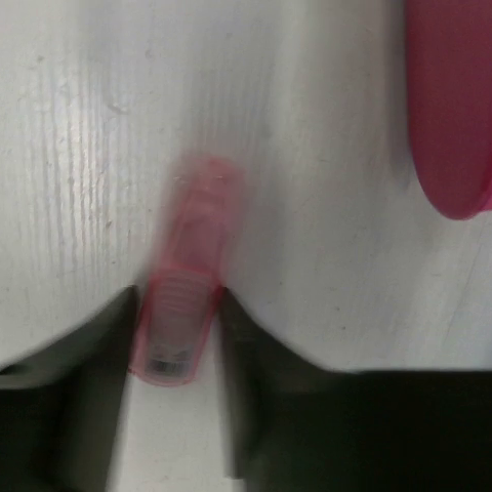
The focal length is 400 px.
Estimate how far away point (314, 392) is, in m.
0.04
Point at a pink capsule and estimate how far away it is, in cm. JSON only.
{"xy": [186, 269], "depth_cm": 14.2}
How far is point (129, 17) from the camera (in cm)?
11.9
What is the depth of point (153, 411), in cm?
16.8
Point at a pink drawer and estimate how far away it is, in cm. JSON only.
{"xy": [465, 104], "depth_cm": 9.1}
